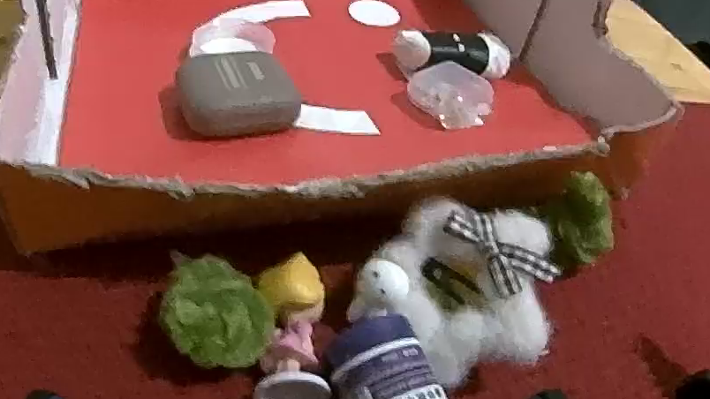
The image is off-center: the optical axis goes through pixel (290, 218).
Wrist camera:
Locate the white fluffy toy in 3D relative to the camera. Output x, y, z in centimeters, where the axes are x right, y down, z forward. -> (6.2, 0.3, 15.2)
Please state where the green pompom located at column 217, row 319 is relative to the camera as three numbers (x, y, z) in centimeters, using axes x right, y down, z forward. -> (-2.1, 2.1, 14.3)
